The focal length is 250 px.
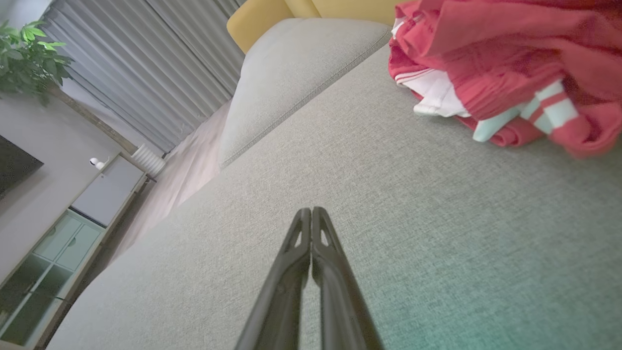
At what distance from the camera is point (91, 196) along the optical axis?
208.0cm

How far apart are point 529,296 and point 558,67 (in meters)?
0.10

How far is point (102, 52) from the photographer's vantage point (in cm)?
302.6

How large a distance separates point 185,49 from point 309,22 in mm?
2780

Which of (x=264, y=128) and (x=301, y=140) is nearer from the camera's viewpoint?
(x=301, y=140)

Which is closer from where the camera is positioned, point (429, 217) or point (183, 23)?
point (429, 217)

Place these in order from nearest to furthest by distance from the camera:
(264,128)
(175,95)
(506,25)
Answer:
(506,25), (264,128), (175,95)

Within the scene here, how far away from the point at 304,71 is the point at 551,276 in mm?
597

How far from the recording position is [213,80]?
3.44 metres

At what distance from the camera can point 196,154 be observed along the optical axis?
2.51 m

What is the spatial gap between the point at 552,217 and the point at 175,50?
393.1 cm

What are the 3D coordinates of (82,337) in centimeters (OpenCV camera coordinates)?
(-33.0, 23.2, 31.4)

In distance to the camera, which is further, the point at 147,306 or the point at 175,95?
the point at 175,95

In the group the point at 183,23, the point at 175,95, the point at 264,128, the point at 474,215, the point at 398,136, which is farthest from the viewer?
the point at 175,95

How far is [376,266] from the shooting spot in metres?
0.14

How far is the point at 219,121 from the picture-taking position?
117.28 inches

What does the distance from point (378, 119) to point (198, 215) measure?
0.26 m

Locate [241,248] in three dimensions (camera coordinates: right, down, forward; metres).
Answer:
(-0.064, 0.067, 0.219)

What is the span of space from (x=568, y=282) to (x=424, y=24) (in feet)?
0.48

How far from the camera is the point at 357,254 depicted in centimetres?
15.1

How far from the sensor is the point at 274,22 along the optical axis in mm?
2440

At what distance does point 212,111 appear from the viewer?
11.928ft

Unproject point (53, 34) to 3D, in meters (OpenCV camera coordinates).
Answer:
(-3.047, -1.677, 2.817)
